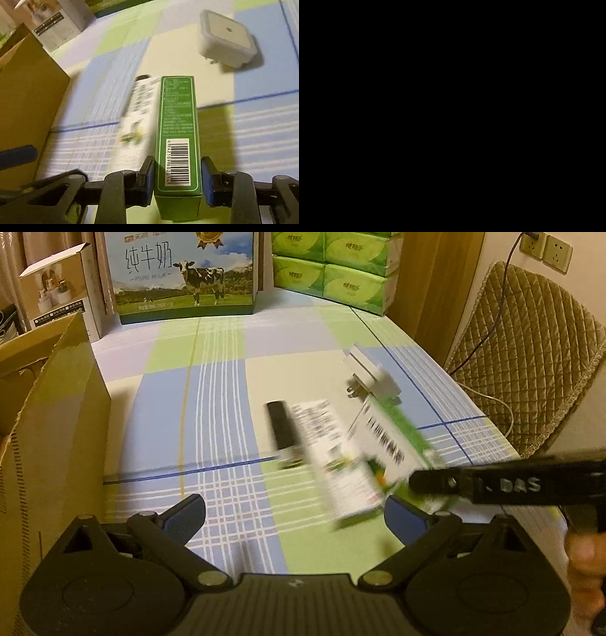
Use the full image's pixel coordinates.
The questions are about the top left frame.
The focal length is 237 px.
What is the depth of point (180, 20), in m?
0.392
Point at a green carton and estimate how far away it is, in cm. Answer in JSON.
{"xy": [178, 136], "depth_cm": 14.2}
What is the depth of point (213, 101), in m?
0.253
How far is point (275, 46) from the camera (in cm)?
26.0
